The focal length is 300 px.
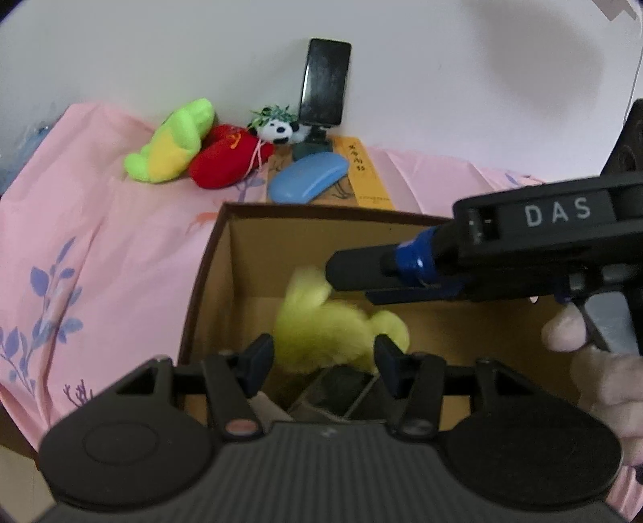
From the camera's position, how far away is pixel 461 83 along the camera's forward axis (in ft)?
1.593

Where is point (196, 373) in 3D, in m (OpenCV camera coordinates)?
(-0.046, 0.036, 0.089)

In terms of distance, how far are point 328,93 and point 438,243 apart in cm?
43.8

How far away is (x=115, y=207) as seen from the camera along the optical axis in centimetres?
32.8

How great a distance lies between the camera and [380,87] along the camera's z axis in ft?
1.605

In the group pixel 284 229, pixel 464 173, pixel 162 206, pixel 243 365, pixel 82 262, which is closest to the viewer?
pixel 243 365

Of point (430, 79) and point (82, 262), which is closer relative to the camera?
point (82, 262)

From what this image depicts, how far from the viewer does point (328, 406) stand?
0.183 m

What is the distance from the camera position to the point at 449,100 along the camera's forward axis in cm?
51.3

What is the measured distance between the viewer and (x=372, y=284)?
127mm

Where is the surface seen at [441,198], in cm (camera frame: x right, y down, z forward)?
(18.7, -11.8, 48.1)

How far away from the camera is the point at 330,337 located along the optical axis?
0.149 metres

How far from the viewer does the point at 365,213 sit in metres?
0.227

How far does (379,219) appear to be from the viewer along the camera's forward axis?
0.232m

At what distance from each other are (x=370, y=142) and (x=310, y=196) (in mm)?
281

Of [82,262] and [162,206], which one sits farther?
[162,206]

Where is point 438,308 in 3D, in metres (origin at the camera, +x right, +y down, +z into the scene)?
(0.116, 0.045, 0.313)

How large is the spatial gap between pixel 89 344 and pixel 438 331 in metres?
0.359

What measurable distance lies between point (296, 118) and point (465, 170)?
37.5 cm

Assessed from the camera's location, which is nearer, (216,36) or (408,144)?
(216,36)

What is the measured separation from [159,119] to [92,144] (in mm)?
152

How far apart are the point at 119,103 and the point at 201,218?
35.4cm

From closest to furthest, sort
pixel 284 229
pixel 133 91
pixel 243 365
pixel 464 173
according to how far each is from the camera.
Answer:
pixel 243 365, pixel 284 229, pixel 133 91, pixel 464 173
